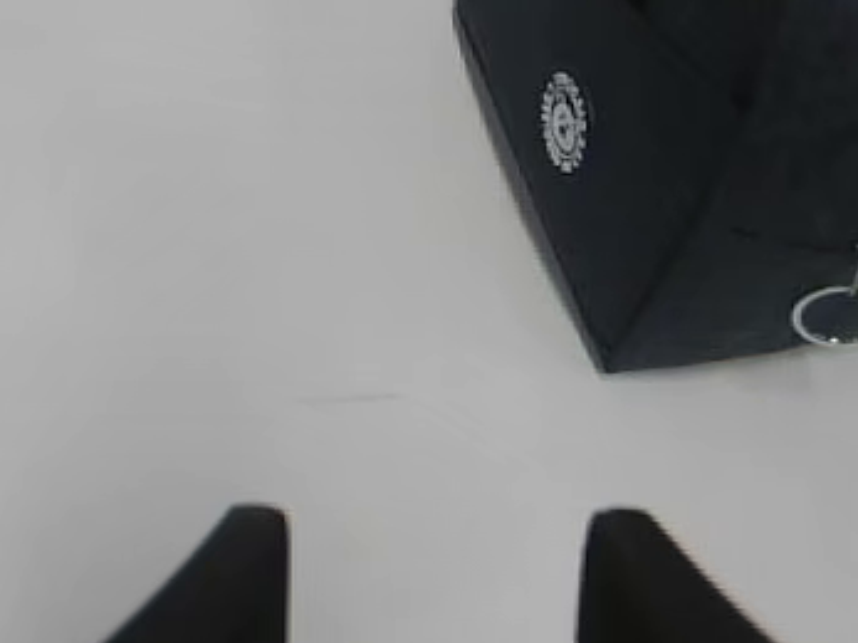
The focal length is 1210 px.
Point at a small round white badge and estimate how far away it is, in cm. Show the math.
Pixel: (567, 119)
Opposite edges: (563, 72), (563, 174)
Size in the image = 174 - 72 = 102 px
True size ≈ 3.2 cm
Depth = focal length * true size / size in the image = 1210 * 3.2 / 102 = 38.0 cm
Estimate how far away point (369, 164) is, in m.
0.434
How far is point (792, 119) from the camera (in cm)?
29.7
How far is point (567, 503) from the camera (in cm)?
34.9
